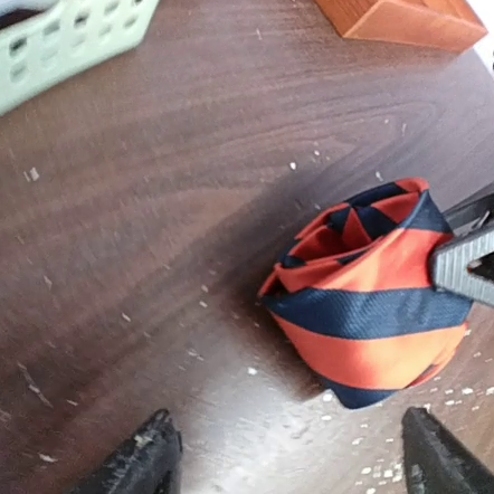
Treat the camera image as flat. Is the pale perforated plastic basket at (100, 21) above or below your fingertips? above
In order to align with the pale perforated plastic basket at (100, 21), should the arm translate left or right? left
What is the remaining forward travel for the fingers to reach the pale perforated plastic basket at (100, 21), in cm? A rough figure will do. ~9 cm
